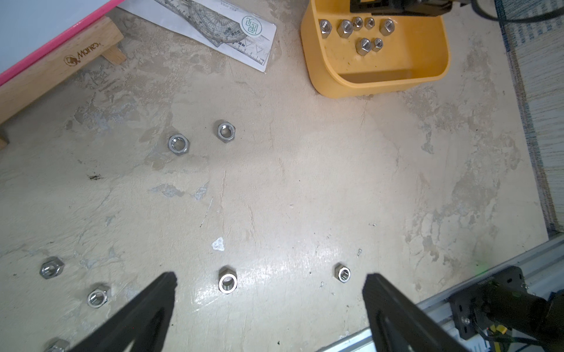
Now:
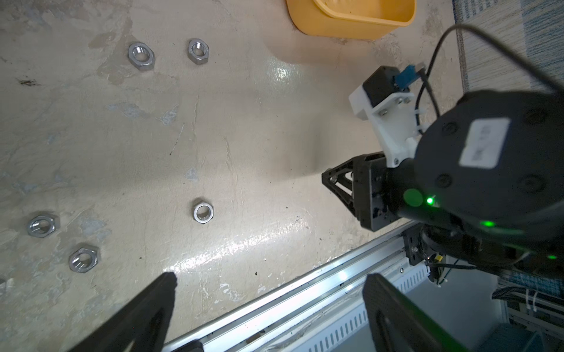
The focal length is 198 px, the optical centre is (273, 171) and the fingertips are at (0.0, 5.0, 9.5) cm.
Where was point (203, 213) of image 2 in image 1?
[228, 282]
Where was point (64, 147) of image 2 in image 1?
[117, 227]
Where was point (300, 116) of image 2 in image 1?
[323, 177]
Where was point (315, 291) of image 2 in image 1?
out of view
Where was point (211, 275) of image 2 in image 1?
[234, 343]
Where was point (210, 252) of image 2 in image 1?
[234, 320]
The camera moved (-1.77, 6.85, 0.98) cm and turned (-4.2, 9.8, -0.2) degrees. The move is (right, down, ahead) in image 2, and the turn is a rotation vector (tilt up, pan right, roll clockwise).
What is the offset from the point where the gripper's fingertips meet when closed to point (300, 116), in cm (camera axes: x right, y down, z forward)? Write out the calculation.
In image 1: (323, 177)
Lens distortion: small, but non-square pixels can throw off triangulation
Estimated depth ≈ 31.2 cm
Right of the camera ≈ 4.2 cm
Down from the camera ≈ -8.1 cm
From the fingertips = (right, down, depth) − fingertips = (4.2, -8.1, 31.2) − (0.0, 5.0, 9.5) = (4.2, -13.1, 21.7) cm
If I closed now, would that point be between the fingertips? no
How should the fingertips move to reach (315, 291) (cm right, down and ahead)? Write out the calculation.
In image 1: out of view, so can't triangulate
Estimated depth ≈ 31.6 cm
Right of the camera ≈ 6.7 cm
Down from the camera ≈ 18.1 cm
From the fingertips = (right, down, depth) − fingertips = (6.7, 18.1, 31.6) − (0.0, 5.0, 9.5) = (6.7, 13.1, 22.1) cm
If I closed now, would that point be between the fingertips? no
